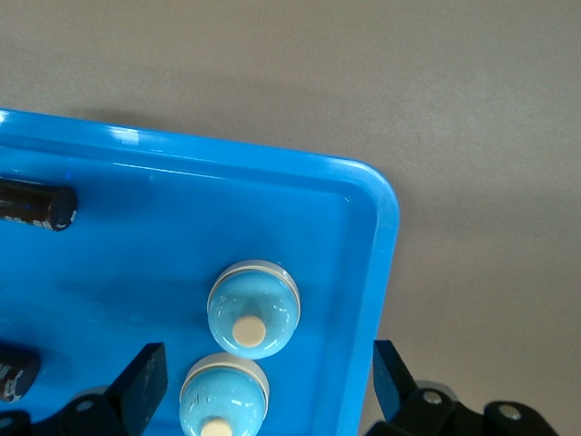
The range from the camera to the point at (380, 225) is 21 centimetres.
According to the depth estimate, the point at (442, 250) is 25 centimetres from the camera.
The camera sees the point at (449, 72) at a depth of 23 centimetres.
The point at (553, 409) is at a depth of 27 centimetres.
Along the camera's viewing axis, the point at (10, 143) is 23 centimetres out.
